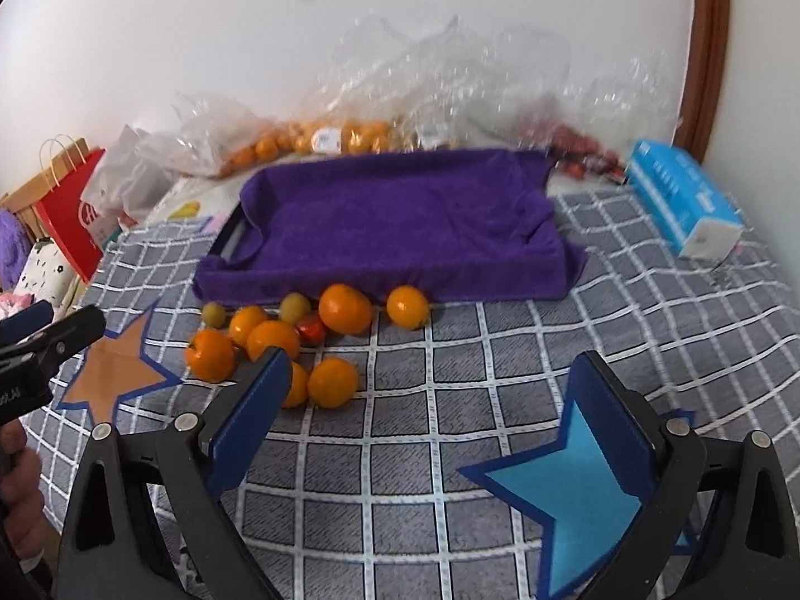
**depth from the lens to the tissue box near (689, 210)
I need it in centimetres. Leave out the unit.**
26.9

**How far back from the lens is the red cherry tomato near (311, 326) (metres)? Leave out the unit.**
0.244

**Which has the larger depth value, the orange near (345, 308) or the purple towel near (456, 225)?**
purple towel

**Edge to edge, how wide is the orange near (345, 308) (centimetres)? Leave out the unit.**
4.2

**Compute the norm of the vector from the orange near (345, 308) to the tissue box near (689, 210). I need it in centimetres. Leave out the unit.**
33.1

